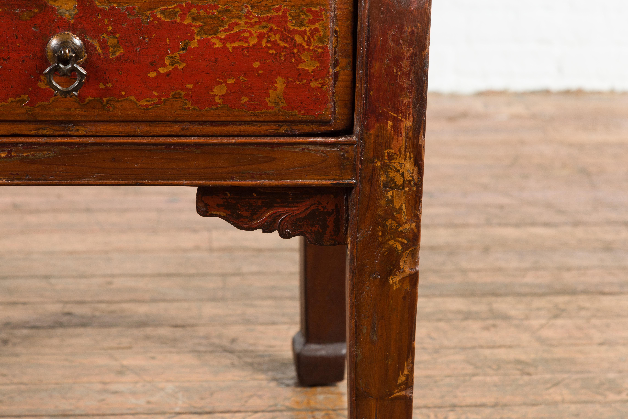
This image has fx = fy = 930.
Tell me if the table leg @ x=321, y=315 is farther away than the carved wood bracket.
yes
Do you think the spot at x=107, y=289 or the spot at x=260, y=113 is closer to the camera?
Of the spot at x=107, y=289 and the spot at x=260, y=113, the camera is closer to the spot at x=260, y=113.
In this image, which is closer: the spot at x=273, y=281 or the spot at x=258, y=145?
Looking at the spot at x=273, y=281 and the spot at x=258, y=145, what sits nearer the lens is the spot at x=258, y=145.
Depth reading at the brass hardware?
The brass hardware lies at roughly 775 mm from the camera.
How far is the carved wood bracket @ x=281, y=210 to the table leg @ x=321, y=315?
Measured in 3D, the distance from the carved wood bracket @ x=281, y=210 to the table leg @ x=321, y=315 is 437 mm.
